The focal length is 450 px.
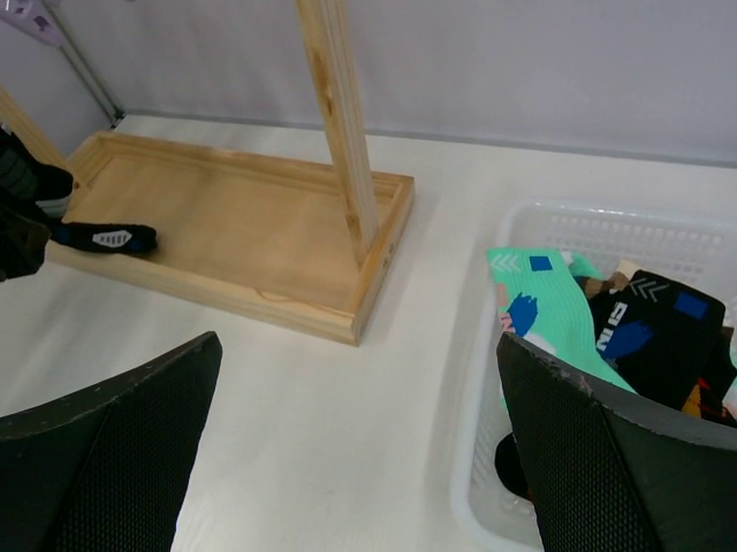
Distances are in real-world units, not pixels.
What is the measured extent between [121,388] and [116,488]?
2.0 cm

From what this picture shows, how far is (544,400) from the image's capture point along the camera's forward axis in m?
0.112

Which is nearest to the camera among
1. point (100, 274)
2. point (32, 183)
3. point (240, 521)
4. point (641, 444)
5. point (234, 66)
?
point (641, 444)

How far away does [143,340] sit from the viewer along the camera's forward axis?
0.571 m

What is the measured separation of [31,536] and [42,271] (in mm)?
741

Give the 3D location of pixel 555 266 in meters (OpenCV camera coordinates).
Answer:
(0.181, -0.013, 0.435)

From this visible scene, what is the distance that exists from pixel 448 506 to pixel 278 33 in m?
0.675

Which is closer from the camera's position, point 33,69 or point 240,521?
point 240,521

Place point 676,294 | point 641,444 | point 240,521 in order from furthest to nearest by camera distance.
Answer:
point 240,521 → point 676,294 → point 641,444

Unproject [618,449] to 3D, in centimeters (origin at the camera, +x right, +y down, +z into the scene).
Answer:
(4.5, 3.0, 8.0)

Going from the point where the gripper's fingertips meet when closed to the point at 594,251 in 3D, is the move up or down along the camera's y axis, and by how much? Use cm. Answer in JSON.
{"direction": "up", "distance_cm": 5.2}

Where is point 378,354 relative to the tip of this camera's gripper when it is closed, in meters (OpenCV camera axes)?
(0.015, 0.066, 0.370)

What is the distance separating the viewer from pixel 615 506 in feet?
0.266

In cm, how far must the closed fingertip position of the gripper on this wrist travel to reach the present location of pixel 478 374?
26.1

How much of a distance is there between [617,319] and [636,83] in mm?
373

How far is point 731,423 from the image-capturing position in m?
0.365

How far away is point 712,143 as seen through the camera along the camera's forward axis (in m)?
0.624

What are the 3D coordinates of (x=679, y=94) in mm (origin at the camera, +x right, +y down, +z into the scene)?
(410, -244, 586)

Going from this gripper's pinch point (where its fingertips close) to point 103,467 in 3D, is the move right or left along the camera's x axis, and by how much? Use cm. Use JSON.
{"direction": "left", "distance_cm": 4.5}

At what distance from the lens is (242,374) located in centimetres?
52.7

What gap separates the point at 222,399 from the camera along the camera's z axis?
1.680ft

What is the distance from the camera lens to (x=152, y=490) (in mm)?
102

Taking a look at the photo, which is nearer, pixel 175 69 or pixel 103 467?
pixel 103 467

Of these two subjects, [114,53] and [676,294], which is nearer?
[676,294]

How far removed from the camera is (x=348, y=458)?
458mm

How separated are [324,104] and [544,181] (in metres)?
0.395

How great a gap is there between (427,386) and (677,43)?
1.676ft
